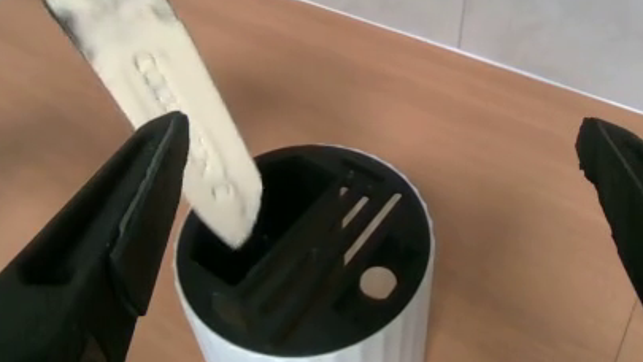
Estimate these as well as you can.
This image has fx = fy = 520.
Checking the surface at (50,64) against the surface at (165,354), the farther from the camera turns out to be the surface at (50,64).
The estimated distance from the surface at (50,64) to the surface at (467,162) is 674 mm.
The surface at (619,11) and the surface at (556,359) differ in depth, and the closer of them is the surface at (556,359).
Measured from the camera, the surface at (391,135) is 657 mm away.
